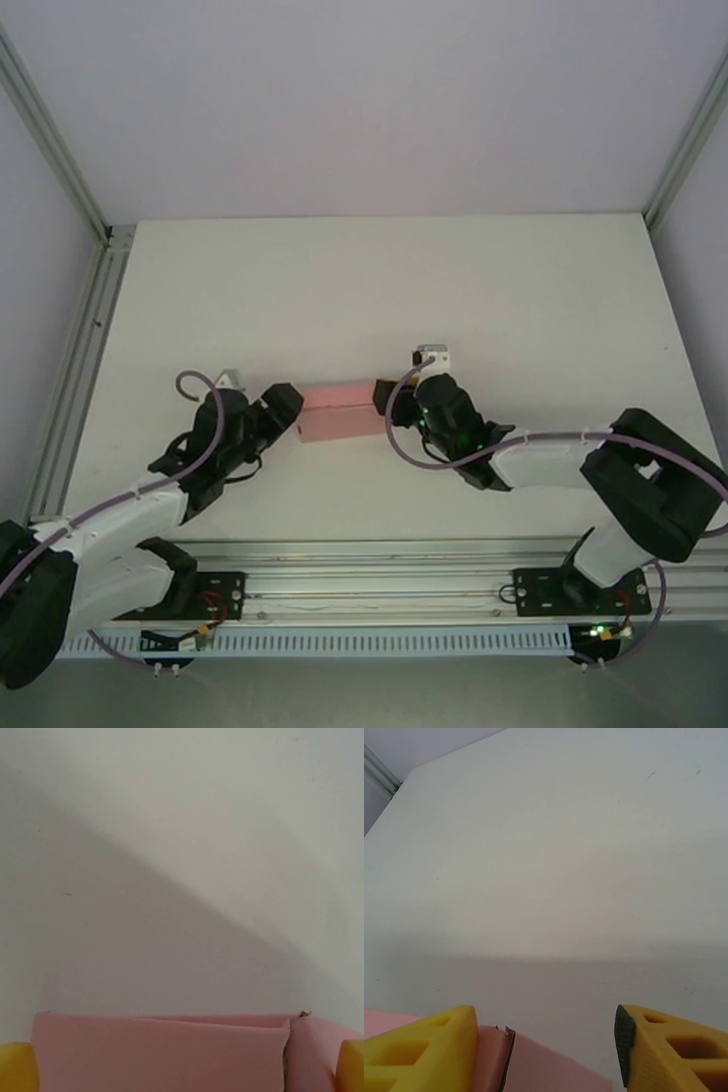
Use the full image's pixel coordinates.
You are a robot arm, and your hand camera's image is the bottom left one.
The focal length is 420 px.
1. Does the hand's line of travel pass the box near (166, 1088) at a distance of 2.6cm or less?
yep
